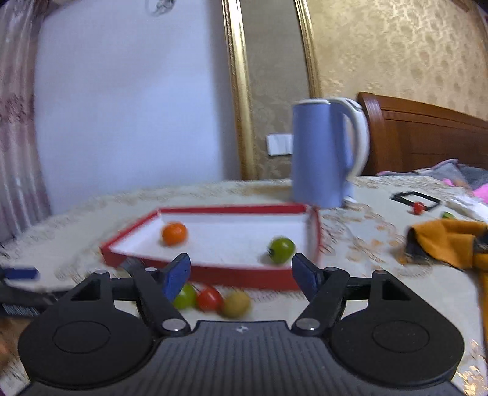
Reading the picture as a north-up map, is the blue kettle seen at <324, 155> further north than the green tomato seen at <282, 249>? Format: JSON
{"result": "yes"}

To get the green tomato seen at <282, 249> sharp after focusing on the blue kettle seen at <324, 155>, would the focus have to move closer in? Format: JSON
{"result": "yes"}

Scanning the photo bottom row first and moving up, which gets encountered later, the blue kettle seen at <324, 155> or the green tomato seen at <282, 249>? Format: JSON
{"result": "the blue kettle"}

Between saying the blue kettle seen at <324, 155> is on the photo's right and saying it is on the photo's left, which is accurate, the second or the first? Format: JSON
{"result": "the first"}

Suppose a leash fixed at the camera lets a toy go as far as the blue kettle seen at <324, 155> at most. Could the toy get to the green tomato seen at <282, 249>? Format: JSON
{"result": "yes"}

